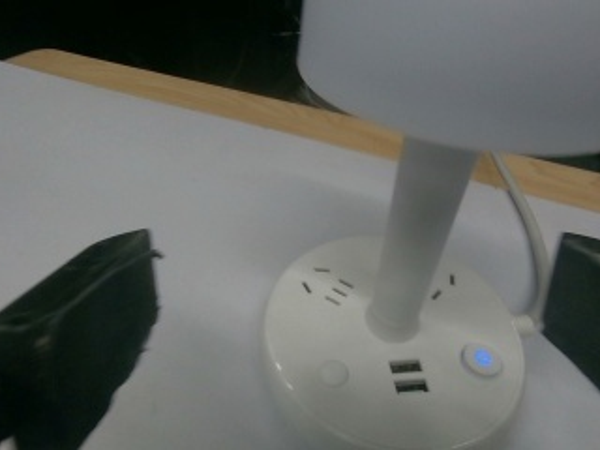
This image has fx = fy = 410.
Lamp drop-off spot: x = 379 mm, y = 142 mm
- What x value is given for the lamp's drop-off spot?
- 379 mm
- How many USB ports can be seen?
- Two.
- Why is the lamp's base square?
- The base isn't square; it's round.
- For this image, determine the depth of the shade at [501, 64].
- Roughly 76 millimetres.
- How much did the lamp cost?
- Can't tell from the photo.
